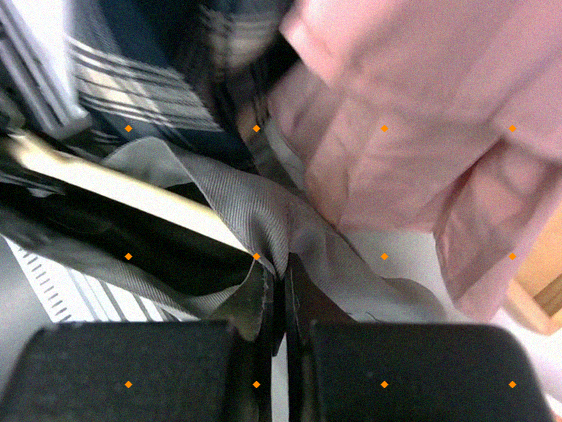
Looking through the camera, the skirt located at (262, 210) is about 13 cm away.
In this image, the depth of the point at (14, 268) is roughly 45 cm.
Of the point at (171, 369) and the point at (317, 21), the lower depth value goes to the point at (171, 369).
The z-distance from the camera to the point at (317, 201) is 19 cm.
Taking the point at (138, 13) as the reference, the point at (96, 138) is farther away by 9 cm.
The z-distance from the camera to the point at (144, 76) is 12 cm.
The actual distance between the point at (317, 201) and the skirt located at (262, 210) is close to 7 cm.
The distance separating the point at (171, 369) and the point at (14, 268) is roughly 55 cm.
